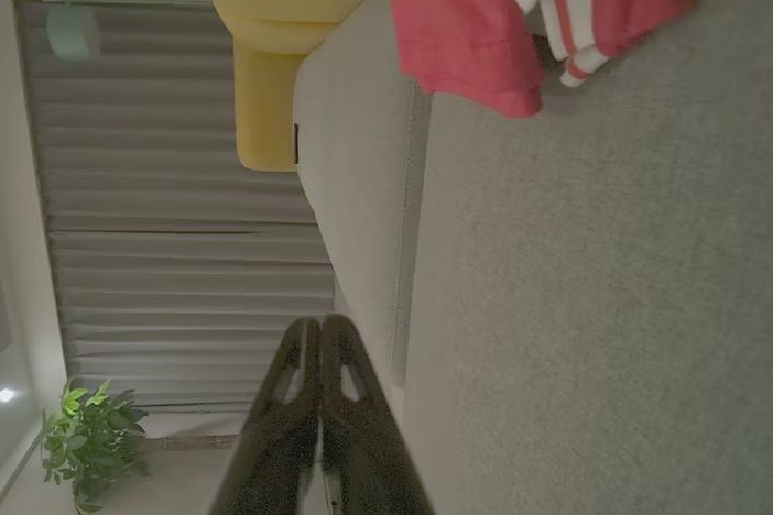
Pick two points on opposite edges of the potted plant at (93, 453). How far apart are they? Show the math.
Real size ≈ 77.3 cm
Endpoints: (92, 390), (95, 512)
Size in pixels = √((95 - 92)² + (512 - 390)²) = 122 px
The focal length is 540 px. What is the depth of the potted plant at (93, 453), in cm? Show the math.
Depth = focal length · real size / size in pixels = 540 · 77.3 / 122 = 342.1 cm
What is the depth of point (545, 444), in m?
0.216
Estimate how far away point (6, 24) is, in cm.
336.3
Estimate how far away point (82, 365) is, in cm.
420.3
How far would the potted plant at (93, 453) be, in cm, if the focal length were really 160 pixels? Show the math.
Depth = focal length · real size / size in pixels = 160 · 77.3 / 122 = 101.4 cm
